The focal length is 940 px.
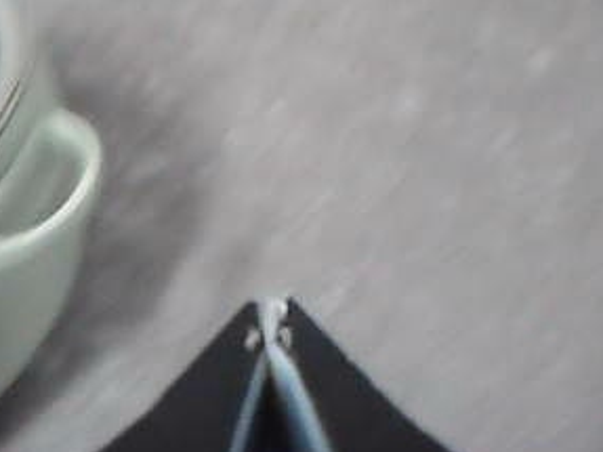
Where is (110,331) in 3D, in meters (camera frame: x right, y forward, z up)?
(-0.087, 0.435, -0.048)

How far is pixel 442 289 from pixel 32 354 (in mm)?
186

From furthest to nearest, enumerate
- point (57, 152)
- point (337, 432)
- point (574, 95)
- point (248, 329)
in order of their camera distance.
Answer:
point (574, 95) → point (57, 152) → point (248, 329) → point (337, 432)

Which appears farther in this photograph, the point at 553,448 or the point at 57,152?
the point at 553,448

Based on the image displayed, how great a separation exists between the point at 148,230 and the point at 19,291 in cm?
12.0

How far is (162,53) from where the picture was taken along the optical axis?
55.9cm

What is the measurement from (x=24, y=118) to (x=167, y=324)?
5.25 inches

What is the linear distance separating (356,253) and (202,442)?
0.373 metres

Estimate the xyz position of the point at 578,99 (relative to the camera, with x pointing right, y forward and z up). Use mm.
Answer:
(154, 529, 71)

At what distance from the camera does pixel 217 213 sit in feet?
1.570

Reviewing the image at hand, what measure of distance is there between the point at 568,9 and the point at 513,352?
0.254 meters

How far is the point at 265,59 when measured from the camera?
1.817 feet

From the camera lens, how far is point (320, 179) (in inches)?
19.40

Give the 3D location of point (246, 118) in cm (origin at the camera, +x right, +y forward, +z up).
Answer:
(-3.0, 52.2, 6.0)

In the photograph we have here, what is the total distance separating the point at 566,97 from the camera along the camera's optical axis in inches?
20.89

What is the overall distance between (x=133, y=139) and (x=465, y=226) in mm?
183

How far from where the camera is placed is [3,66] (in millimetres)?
351

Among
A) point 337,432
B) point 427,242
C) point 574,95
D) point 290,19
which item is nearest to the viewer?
point 337,432

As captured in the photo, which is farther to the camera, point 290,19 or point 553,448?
point 290,19

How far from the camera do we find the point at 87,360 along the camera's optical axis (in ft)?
1.396

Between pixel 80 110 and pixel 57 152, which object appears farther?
pixel 80 110

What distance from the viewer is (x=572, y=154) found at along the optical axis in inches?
19.76

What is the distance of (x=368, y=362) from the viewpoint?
0.424 meters
